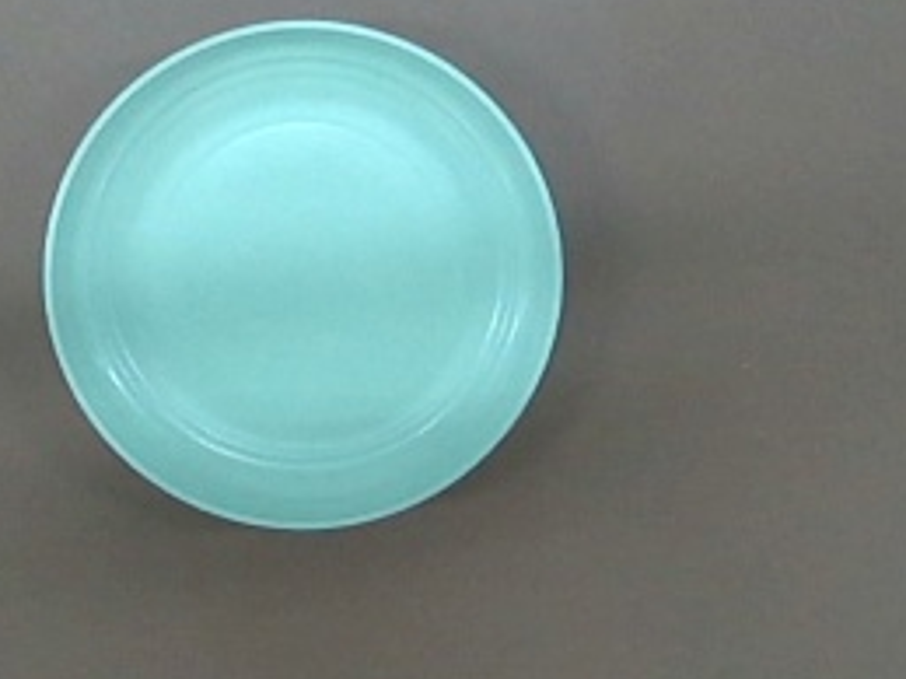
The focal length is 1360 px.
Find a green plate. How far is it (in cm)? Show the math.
Location: (299, 232)
Opposite edges: (47, 274), (561, 274)
Apparent span = 561 - 47 = 514 px
Actual span ≈ 19.8 cm
Distance from the camera = focal length · actual span / apparent span = 1360 · 19.8 / 514 = 52.4 cm
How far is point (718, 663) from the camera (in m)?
0.575
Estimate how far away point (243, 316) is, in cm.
54.5
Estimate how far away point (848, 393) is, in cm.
55.6
